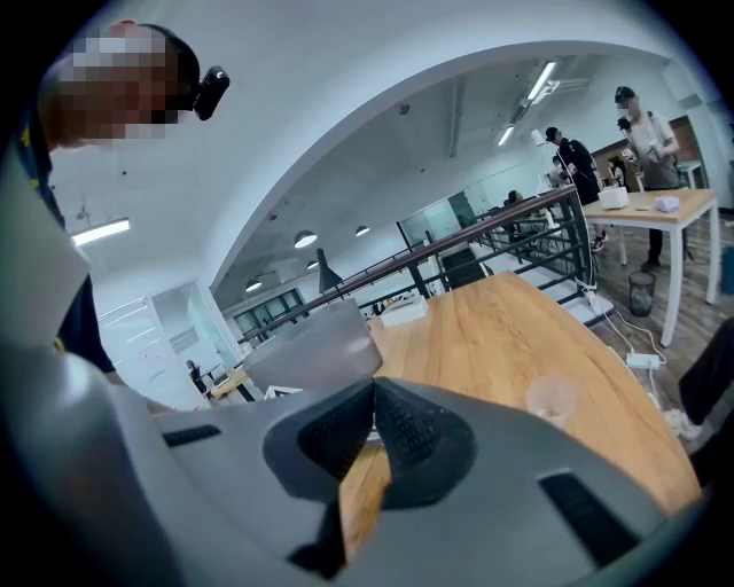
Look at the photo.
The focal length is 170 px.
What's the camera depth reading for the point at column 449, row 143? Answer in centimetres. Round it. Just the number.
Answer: 365
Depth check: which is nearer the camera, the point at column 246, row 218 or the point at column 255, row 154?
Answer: point at column 255, row 154
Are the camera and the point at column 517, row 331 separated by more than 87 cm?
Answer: no
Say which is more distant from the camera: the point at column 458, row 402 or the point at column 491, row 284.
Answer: point at column 491, row 284
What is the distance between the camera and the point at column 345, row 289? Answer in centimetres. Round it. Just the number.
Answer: 145
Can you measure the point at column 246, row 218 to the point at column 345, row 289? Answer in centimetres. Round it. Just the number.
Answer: 148
